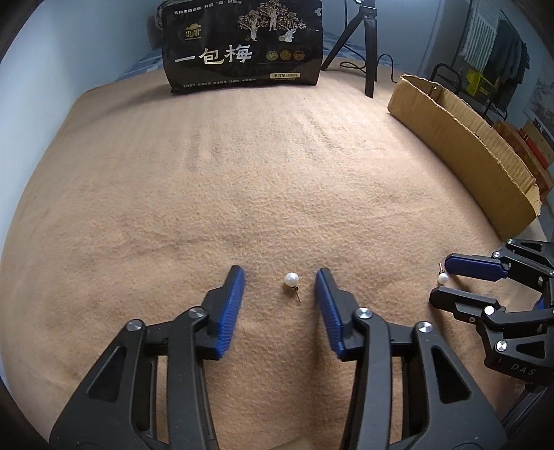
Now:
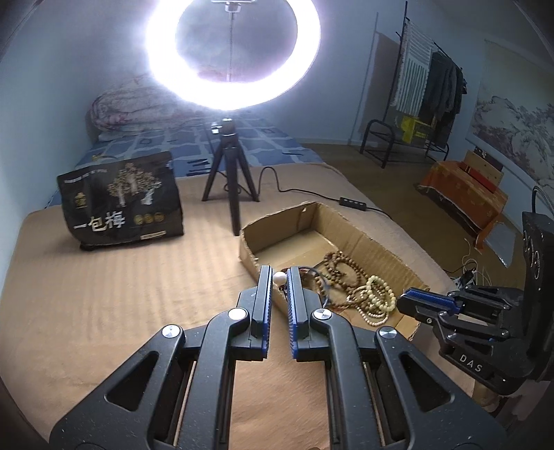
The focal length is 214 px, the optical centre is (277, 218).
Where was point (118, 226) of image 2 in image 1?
[242, 60]
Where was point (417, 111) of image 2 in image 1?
[482, 68]
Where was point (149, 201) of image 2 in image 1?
[289, 39]
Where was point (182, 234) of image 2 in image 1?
[314, 84]
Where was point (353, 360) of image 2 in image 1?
on the gripper
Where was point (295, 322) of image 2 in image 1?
on the gripper
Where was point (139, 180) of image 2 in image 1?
[281, 17]
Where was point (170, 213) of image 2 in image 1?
[312, 56]
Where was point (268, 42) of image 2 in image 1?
out of view
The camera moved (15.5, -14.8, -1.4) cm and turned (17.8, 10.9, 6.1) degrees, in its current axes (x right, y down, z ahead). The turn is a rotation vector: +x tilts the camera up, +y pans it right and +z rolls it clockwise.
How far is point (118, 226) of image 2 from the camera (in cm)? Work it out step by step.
Same point in image 1: (242, 60)
Lens distortion: too large to triangulate
Depth: about 29.8 cm
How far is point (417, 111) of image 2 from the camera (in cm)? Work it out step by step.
Same point in image 1: (482, 68)
Lens distortion: too large to triangulate
Depth: about 161.5 cm
